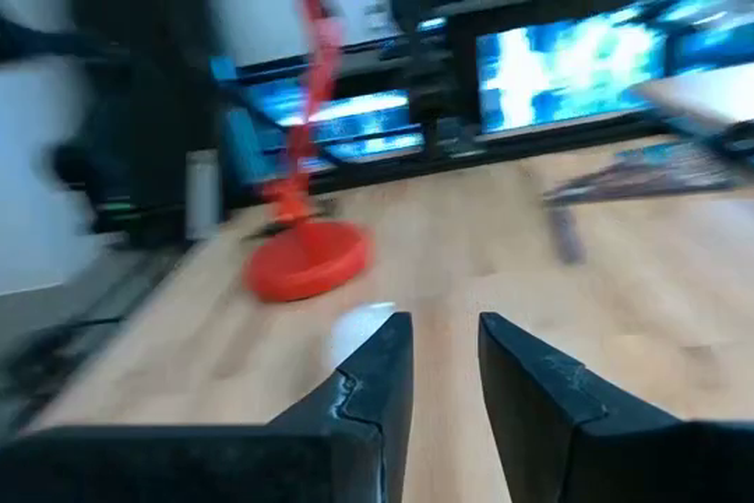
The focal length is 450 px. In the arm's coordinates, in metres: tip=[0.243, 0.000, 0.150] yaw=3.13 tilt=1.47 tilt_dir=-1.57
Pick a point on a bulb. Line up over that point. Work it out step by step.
Bulb: at (359, 326)
Going straight down, the gripper lands: below the image
Offset right in the image ~ -0.080 m
Offset up in the image ~ 0.243 m
Image right, in the arm's axes = (cos(yaw), sin(yaw)) = (cos(3.13), sin(3.13)) = (-1.000, 0.012)
Image up, in the arm's axes = (-sin(yaw), cos(yaw)) = (-0.012, -1.000)
Move = offset right * image right + offset up * image up = -0.080 * (-1.000, 0.012) + 0.243 * (-0.012, -1.000) = (0.077, -0.244) m
New position = tip + move = (0.243, 0.000) + (0.077, -0.244) = (0.320, -0.244) m
Length of the move = sqrt(0.077**2 + (-0.244)**2) = 0.256 m
Already lined up (within 0.02 m)? 0.256 >= 0.02, so no
